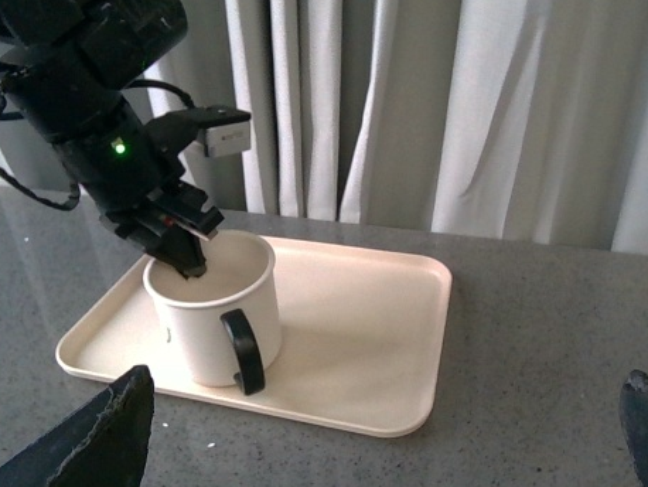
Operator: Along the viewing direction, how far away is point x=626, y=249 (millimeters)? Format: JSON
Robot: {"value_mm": 579}
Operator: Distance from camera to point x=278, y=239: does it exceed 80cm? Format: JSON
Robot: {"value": false}
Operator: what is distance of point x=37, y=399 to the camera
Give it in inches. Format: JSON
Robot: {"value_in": 16.8}
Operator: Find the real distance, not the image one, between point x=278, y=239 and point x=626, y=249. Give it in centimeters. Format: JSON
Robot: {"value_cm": 36.7}
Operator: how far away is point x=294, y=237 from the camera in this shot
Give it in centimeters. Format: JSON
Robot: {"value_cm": 62.9}
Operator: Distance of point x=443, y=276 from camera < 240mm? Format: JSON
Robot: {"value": false}
